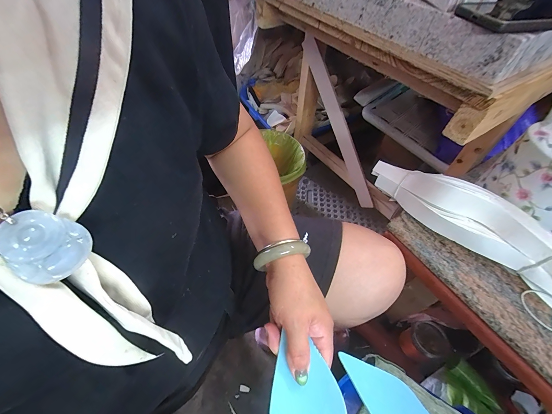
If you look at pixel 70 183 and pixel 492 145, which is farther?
pixel 492 145

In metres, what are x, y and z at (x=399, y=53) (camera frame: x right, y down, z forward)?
(0.194, -0.241, 0.394)

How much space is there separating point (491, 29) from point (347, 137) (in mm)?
528

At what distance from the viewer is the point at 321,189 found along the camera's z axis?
1132 millimetres

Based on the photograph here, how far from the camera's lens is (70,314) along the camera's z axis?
0.443 feet

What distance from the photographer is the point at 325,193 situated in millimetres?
1126

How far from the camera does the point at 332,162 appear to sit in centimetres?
97.7

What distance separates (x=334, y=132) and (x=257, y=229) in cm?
65.3

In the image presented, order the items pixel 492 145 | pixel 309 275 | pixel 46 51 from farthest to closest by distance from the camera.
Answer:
pixel 492 145, pixel 309 275, pixel 46 51

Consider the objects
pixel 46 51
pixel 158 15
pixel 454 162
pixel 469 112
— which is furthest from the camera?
pixel 454 162

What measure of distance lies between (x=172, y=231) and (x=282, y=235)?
0.144m

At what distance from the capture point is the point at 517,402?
563mm

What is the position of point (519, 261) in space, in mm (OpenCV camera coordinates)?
(379, 85, 391)

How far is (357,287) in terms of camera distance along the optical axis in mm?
391

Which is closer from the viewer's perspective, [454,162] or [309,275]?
[309,275]

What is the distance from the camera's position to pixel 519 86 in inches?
14.19

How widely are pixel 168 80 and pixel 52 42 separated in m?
0.058

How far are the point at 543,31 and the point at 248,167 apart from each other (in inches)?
15.77

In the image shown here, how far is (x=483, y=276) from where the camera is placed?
0.413 m

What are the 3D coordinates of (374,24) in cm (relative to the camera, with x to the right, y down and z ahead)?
(16.2, -30.0, 41.2)

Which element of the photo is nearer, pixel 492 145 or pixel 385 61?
pixel 385 61

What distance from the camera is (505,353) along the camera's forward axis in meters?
0.368

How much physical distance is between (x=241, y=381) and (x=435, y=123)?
1.080 metres
